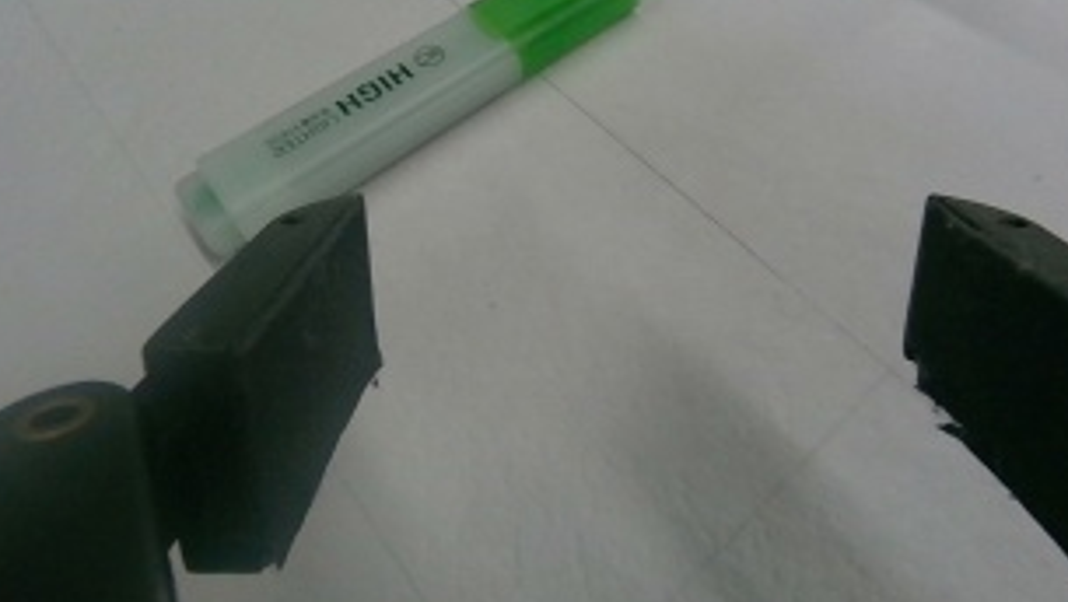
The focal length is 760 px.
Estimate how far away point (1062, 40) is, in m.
0.19
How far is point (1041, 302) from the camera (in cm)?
7.5
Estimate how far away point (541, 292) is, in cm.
16.2
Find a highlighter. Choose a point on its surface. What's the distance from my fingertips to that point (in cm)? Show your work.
Where the fingertips would meet: pixel (633, 243), depth: about 11.2 cm
Highlighter: pixel (411, 89), depth: about 17.7 cm
Forward = object depth - fingertip depth = 17.7 - 11.2 = 6.5 cm
Right of the fingertips: about -4.6 cm
Down from the fingertips: about -3.2 cm
Total distance = sqrt(forward^2 + right^2 + down^2) = sqrt(6.5^2 + (-4.6)^2 + (-3.2)^2) = 8.6 cm
